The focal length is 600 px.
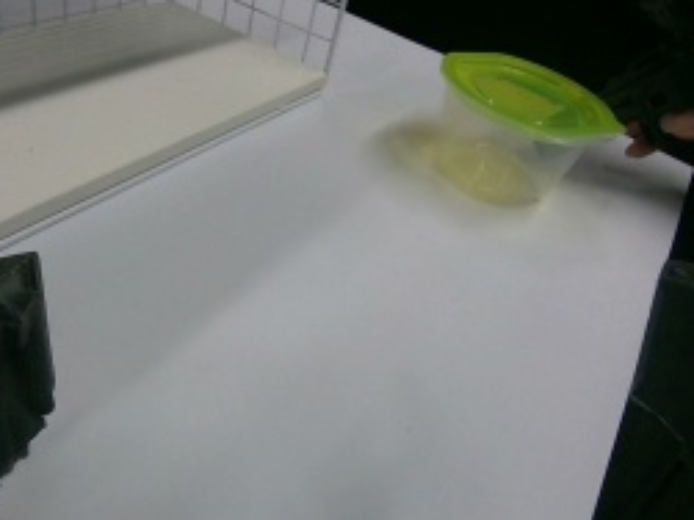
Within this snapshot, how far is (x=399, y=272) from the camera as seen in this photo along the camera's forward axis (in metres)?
0.307

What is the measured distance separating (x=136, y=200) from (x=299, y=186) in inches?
3.66

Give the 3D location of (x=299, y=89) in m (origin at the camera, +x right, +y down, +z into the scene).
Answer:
(-0.033, -0.117, 0.412)

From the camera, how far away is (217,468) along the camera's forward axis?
0.650 ft

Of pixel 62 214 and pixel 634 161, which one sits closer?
pixel 62 214

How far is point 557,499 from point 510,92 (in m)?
0.250

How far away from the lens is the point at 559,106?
1.278 feet

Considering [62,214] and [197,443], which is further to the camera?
[62,214]

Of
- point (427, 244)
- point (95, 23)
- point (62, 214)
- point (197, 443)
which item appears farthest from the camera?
point (95, 23)

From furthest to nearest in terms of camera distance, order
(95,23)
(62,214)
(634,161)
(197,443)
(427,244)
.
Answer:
(634,161), (95,23), (427,244), (62,214), (197,443)

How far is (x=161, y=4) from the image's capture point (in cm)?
46.2

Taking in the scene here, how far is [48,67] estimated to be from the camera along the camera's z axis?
34.1 cm

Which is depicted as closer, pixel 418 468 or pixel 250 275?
pixel 418 468

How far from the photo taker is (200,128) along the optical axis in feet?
1.102

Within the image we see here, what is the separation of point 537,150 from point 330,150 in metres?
0.123

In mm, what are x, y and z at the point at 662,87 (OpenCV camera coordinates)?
(191, -106, 385)

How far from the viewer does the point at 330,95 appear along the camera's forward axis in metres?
0.448

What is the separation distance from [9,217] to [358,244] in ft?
0.545

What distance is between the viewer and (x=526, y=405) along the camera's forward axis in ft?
0.854

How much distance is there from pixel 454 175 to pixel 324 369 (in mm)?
189

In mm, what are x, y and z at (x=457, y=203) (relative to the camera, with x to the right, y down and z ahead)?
(66, -35, 373)

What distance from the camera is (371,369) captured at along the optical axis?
252 mm

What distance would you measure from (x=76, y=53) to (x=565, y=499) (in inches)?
14.13
